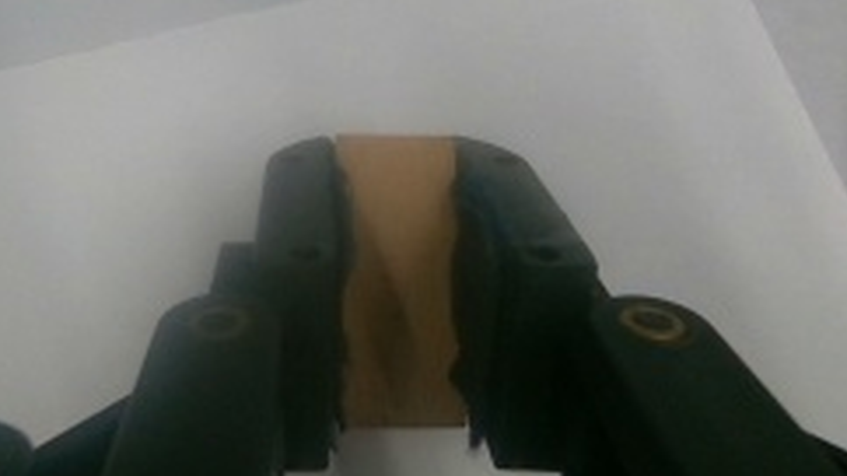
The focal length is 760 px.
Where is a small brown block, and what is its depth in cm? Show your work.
Location: (397, 166)
Endpoints: (396, 136), (404, 423)
Span in the image = sqrt((404 - 396)^2 + (423 - 136)^2) = 287 px
Real span ≈ 3.6 cm
Distance from the camera = focal length * real span / span in the image = 760 * 3.6 / 287 = 9.5 cm
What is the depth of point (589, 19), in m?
0.13
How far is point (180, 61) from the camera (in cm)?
12.3
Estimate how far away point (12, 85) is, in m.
0.12
